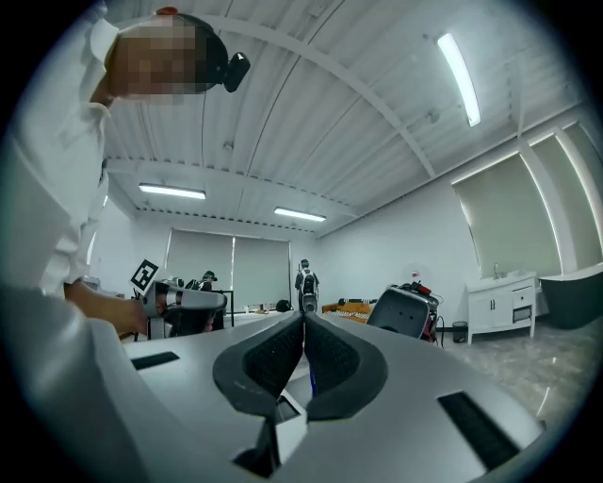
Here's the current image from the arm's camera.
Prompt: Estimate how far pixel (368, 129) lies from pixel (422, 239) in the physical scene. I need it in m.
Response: Approximately 2.18 m.

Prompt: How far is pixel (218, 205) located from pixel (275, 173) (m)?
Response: Best guess: 1.72 m.

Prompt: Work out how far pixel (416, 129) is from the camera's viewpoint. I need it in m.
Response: I'd say 1.32 m.

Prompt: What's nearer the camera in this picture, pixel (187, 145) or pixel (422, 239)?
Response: I'd say pixel (187, 145).

